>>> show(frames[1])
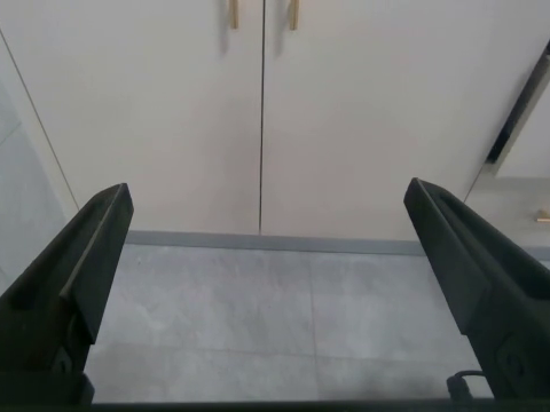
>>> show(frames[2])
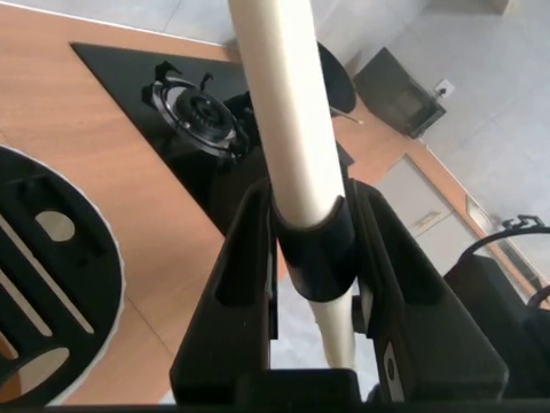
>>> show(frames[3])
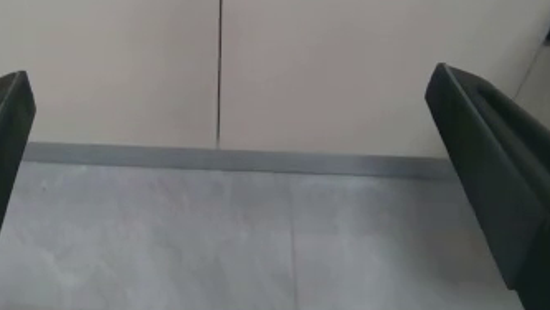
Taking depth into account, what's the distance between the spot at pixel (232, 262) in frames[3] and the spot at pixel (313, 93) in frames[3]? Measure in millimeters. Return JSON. {"value_mm": 314}
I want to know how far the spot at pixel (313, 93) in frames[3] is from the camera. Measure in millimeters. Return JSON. {"value_mm": 809}
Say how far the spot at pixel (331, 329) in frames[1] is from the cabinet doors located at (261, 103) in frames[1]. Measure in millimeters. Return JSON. {"value_mm": 535}
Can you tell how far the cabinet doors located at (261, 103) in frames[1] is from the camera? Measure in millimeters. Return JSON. {"value_mm": 652}
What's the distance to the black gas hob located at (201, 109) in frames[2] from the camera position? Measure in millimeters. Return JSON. {"value_mm": 703}
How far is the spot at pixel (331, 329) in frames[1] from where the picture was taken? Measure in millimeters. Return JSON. {"value_mm": 872}
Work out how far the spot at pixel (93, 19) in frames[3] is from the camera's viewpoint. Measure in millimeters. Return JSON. {"value_mm": 677}
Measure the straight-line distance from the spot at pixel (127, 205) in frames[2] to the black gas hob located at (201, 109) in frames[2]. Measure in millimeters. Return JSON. {"value_mm": 270}
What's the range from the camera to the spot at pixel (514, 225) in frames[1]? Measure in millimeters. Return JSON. {"value_mm": 880}
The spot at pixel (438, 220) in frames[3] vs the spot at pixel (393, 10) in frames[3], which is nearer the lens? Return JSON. {"value": "spot at pixel (393, 10) in frames[3]"}
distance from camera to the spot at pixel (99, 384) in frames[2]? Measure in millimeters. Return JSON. {"value_mm": 351}
